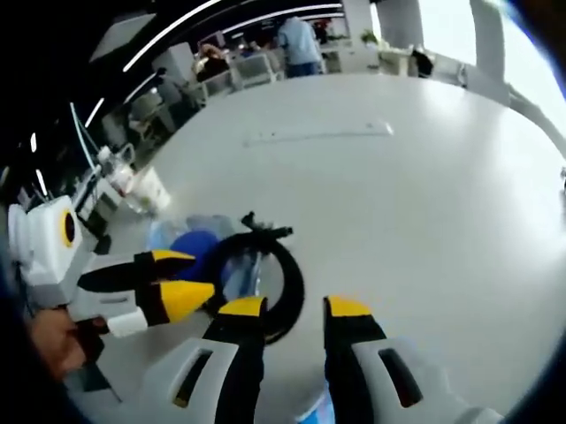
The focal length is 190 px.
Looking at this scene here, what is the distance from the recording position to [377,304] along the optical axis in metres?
0.144

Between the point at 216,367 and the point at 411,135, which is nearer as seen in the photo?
the point at 216,367

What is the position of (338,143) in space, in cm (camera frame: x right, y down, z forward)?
(8.0, -12.4, 29.8)

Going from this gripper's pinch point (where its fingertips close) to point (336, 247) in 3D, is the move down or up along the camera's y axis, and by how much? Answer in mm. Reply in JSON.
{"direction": "up", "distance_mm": 21}

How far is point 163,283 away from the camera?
110 millimetres

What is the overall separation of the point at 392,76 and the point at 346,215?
803 mm

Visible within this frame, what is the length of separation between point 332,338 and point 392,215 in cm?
17.0

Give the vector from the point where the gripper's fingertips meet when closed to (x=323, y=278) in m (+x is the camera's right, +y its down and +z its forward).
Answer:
(0.019, 0.006, 0.044)

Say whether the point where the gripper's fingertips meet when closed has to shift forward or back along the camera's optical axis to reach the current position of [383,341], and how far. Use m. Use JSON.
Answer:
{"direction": "back", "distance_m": 0.074}

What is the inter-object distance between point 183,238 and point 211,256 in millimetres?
81

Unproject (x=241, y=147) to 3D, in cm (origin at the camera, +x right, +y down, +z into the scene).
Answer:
(-10.5, -14.4, 36.5)

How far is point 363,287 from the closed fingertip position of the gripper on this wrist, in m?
0.064

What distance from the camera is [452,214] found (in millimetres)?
171

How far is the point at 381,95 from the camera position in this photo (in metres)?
0.413

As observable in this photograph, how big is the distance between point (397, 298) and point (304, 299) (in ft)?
0.292

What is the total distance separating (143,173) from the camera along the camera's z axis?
0.918ft

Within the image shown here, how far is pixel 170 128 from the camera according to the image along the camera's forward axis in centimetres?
308.6

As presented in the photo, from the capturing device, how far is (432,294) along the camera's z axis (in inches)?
5.15

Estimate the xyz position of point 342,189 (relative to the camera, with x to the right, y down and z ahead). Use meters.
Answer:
(0.066, -0.033, 0.234)

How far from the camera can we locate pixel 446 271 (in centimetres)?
13.8

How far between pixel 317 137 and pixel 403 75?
3.735m

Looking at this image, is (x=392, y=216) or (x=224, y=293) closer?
(x=224, y=293)

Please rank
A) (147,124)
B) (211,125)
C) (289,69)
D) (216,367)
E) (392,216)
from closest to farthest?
(216,367) < (392,216) < (211,125) < (289,69) < (147,124)

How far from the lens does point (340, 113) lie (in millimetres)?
371

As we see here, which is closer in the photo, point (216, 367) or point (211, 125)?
point (216, 367)

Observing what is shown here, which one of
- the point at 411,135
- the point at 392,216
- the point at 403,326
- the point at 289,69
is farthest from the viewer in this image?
the point at 289,69

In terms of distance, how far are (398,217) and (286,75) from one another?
2.615 m
